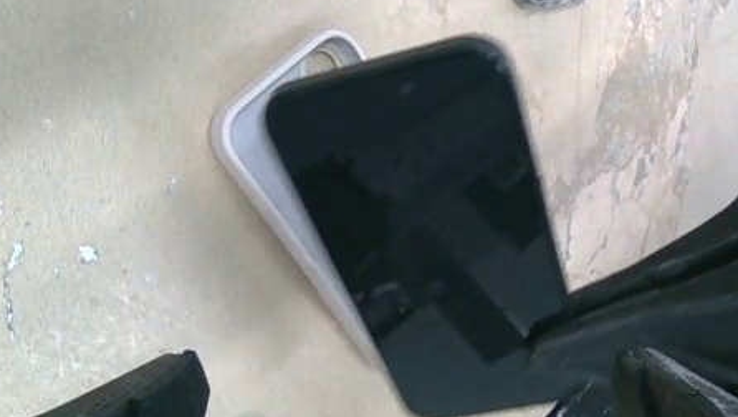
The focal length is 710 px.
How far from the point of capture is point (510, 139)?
18.8 centimetres

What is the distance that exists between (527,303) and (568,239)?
22.1 centimetres

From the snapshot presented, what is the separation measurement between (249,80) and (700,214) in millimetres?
420

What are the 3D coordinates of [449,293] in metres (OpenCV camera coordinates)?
(0.026, 0.027, 0.221)

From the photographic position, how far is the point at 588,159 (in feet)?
1.437

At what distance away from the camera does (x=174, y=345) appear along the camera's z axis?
0.268m

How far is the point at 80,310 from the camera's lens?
0.246 metres

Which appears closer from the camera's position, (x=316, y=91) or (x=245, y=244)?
(x=316, y=91)

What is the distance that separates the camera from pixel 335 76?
18.3cm

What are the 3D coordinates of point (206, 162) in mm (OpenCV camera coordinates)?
(-59, -16, 271)

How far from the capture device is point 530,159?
19.2 cm

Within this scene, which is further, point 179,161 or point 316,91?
point 179,161

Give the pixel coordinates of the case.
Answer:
(250, 143)

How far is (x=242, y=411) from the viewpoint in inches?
11.36

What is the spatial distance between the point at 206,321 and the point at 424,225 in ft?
0.363

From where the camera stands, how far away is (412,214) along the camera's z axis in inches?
8.02

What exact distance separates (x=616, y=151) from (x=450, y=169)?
11.87 inches

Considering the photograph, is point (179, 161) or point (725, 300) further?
point (179, 161)
